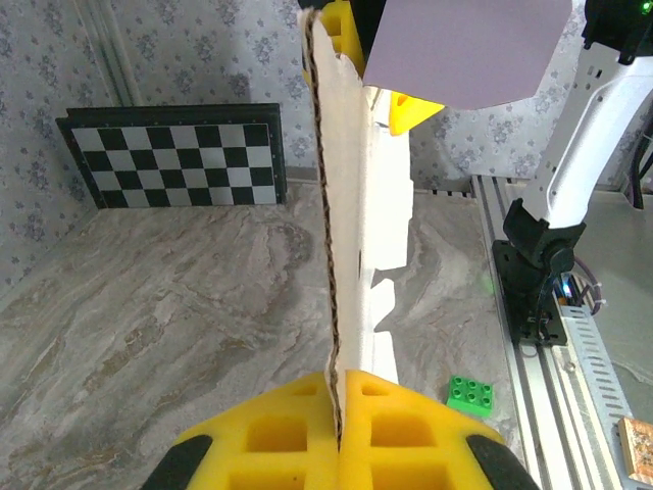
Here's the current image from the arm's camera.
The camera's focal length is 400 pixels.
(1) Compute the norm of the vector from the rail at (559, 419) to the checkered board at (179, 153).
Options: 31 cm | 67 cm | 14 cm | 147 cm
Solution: 67 cm
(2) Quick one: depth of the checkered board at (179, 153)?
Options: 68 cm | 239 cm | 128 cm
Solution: 68 cm
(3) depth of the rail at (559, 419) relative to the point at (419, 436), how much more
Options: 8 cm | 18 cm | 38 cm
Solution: 38 cm
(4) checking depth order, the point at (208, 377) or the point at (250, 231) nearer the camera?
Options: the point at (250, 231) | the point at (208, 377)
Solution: the point at (208, 377)
